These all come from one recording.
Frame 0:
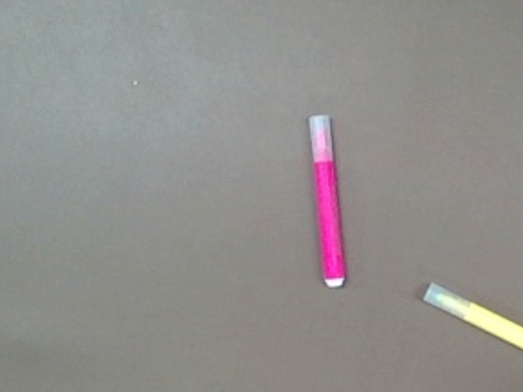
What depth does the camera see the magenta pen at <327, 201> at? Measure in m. Somewhere near 0.544 meters.
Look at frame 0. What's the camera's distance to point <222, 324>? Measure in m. It's about 0.571 meters away.
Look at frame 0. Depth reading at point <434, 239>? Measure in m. It's 0.538 meters away.
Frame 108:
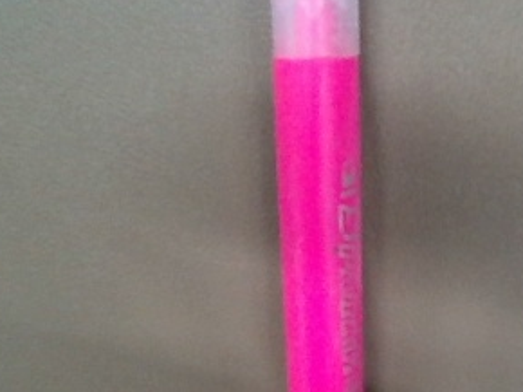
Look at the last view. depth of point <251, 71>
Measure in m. The depth is 0.135 meters.
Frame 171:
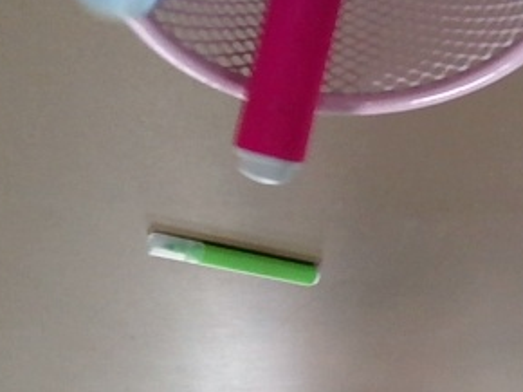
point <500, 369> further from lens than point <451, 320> Yes.
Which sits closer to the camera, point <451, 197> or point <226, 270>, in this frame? Point <451, 197>, it seems.
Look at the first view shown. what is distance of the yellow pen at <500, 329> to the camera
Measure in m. About 0.521 meters.
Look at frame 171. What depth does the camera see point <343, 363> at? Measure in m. About 0.814 meters.
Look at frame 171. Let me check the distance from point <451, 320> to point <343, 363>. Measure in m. That's roughly 0.203 meters.
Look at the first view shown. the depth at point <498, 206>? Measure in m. The camera is 0.528 meters from point <498, 206>.
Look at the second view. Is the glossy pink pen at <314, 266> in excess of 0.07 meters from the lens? Yes.
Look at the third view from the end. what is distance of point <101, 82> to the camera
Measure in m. Maybe 0.588 meters.
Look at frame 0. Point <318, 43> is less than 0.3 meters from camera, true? No.
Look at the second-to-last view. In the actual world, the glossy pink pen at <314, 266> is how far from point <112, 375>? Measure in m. Best guess: 0.057 meters.
